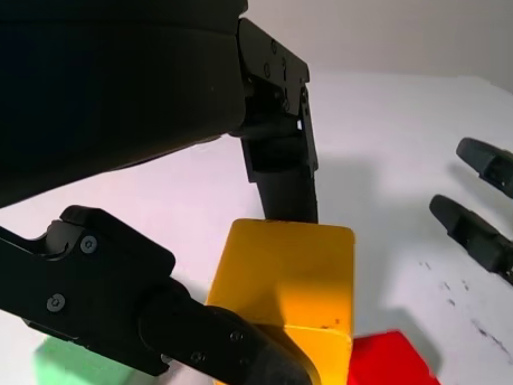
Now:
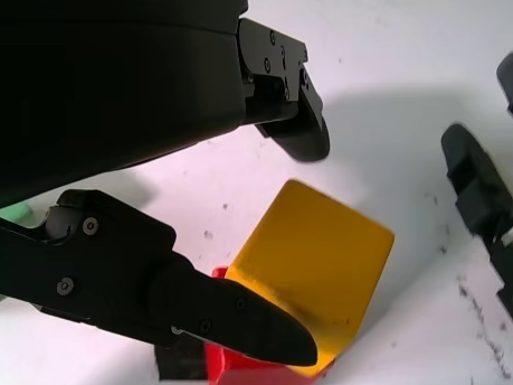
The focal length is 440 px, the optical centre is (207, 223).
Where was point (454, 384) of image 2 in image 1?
out of view
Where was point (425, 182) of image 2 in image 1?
[415, 253]
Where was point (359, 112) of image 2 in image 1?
[344, 209]
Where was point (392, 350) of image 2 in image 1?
out of view
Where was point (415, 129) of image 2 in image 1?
[389, 214]
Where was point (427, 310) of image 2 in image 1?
[465, 352]
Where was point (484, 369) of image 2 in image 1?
out of view
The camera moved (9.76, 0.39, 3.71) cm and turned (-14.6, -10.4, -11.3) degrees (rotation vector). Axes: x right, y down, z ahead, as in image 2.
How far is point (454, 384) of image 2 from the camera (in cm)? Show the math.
In image 1: out of view, so can't triangulate
Depth ≈ 23.8 cm
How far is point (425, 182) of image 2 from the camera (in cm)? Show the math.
In image 1: (415, 253)
Lens distortion: small
With the camera's turn undone = (415, 253) rotated by (14.6, 10.4, 11.3) degrees = (524, 191)
Disparity in x = 524 - 425 = 99 px
Pixels from centre = 524 - 207 = 317 px
Depth = (focal length * move right - pixels from centre * move ahead) / disparity = (440 * 9.76 - 317 * 3.71) / 99 = (4294.4 - 1176.07) / 99 = 3118.33 / 99 = 31.5 cm
